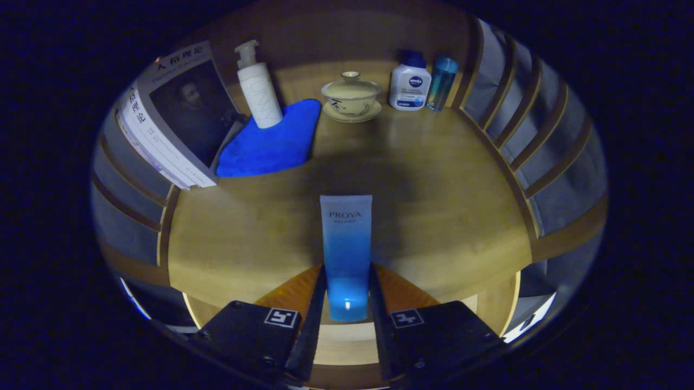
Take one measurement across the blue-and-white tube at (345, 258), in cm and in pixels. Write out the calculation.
Real size ≈ 3.3 cm
Opposite edges: (323, 258), (371, 258)
Apparent size = 371 - 323 = 48 px
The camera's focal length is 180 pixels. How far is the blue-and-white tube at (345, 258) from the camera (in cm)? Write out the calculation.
Distance from the camera = focal length · real size / apparent size = 180 · 3.3 / 48 = 12.4 cm
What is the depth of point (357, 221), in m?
0.11
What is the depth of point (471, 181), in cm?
18.1
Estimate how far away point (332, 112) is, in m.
0.22
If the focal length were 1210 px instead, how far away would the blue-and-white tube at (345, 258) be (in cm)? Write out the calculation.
Distance from the camera = focal length · real size / apparent size = 1210 · 3.3 / 48 = 83.2 cm
